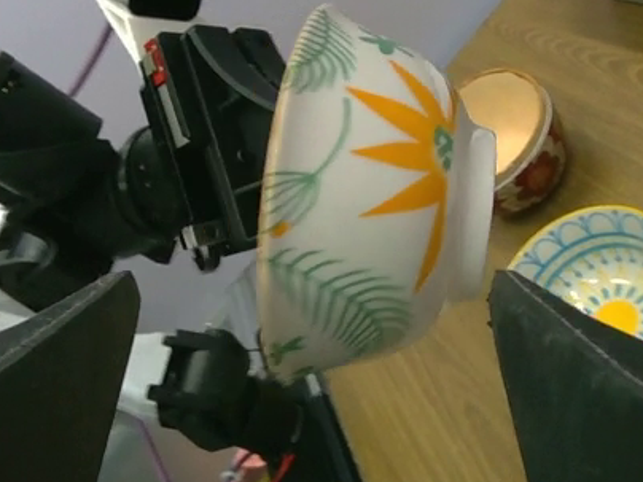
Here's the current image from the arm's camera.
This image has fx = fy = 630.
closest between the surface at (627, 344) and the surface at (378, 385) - The surface at (627, 344).
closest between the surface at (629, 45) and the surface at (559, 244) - The surface at (559, 244).
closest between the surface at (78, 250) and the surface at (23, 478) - The surface at (23, 478).
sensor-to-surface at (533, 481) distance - 12.0 cm.
